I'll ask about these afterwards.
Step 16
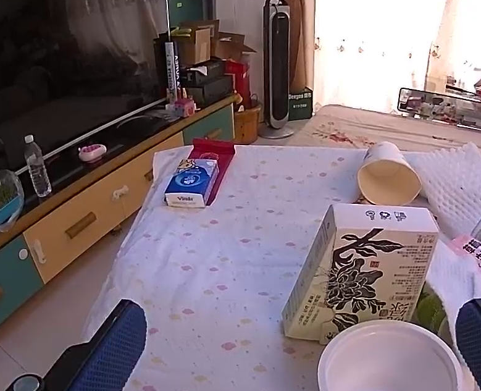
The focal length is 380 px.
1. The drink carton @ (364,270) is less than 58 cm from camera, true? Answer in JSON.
{"value": true}
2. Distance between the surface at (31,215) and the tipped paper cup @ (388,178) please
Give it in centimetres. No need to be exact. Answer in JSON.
{"value_cm": 120}
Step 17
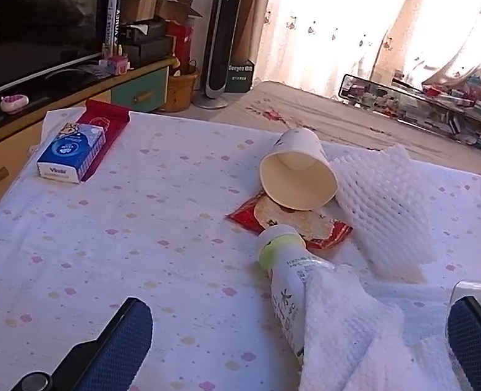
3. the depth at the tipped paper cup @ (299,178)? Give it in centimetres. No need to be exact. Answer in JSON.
{"value_cm": 38}
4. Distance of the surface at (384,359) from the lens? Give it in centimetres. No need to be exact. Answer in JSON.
{"value_cm": 18}
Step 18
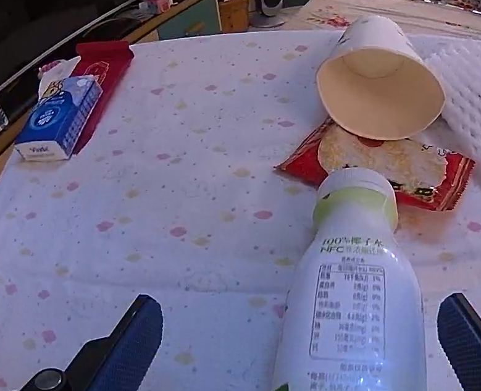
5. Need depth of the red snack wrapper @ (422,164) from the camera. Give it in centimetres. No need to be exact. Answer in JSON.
{"value_cm": 21}
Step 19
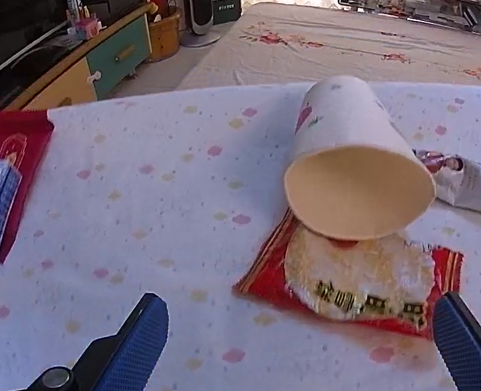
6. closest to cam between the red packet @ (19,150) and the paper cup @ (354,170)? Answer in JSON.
{"value": "paper cup"}
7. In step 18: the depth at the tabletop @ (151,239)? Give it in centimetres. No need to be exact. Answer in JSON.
{"value_cm": 21}
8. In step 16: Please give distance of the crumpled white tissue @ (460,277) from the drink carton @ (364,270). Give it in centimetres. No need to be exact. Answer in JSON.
{"value_cm": 9}
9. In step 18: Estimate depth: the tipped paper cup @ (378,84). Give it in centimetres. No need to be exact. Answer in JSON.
{"value_cm": 21}
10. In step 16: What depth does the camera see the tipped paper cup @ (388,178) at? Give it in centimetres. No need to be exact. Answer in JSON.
{"value_cm": 44}
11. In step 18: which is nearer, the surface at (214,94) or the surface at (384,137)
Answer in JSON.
{"value": "surface at (384,137)"}
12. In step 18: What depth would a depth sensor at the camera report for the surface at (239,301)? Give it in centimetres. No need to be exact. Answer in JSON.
{"value_cm": 18}
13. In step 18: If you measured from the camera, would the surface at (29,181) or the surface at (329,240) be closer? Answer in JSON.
{"value": "surface at (329,240)"}
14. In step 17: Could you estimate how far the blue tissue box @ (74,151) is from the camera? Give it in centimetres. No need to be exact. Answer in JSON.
{"value_cm": 38}
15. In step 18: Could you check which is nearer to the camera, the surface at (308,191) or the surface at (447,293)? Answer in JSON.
{"value": "surface at (447,293)"}
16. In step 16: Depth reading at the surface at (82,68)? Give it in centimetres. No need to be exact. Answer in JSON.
{"value_cm": 159}
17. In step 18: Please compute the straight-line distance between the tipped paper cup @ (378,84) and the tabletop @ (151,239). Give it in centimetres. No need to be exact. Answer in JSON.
{"value_cm": 16}
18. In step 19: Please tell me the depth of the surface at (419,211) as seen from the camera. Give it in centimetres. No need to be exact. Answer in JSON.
{"value_cm": 19}
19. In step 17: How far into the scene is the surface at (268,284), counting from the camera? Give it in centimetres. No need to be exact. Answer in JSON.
{"value_cm": 31}
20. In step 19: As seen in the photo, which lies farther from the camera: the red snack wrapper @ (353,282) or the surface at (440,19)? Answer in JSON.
{"value": "surface at (440,19)"}
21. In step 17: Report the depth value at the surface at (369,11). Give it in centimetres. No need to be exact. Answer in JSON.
{"value_cm": 244}
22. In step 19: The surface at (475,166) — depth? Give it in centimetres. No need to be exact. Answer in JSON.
{"value_cm": 20}
